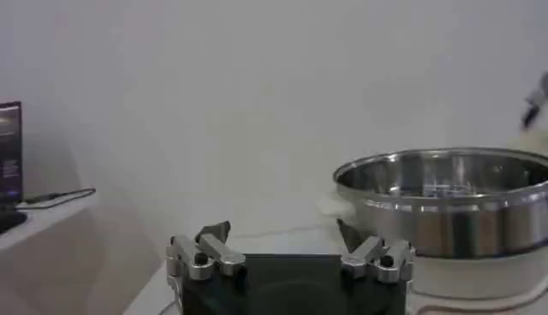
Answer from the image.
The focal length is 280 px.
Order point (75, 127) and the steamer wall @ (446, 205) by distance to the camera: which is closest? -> the steamer wall @ (446, 205)
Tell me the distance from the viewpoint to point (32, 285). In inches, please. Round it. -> 36 inches
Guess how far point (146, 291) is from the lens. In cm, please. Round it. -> 63 centimetres
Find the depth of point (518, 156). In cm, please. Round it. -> 43 centimetres
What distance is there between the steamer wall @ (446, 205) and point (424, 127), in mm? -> 499 millimetres
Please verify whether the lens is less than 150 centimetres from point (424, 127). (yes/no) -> yes
